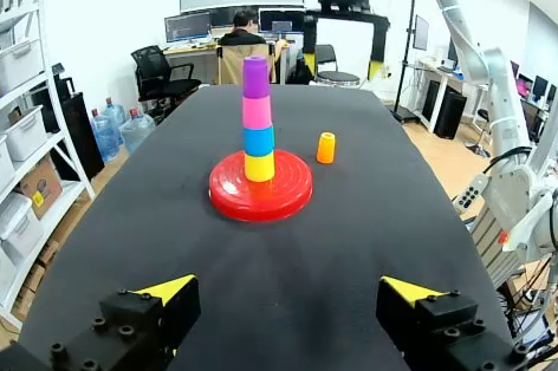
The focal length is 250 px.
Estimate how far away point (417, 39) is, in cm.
198.7
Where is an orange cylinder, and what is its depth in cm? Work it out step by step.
Location: (325, 148)
Edges: (324, 164), (329, 132)
Size in pixels = √((329 - 324)² + (164 - 132)²) = 32 px
True size ≈ 6.2 cm
Distance from the camera = focal length × true size / size in pixels = 250 × 6.2 / 32 = 48.4 cm
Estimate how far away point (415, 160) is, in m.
0.51
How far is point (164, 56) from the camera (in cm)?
225.0
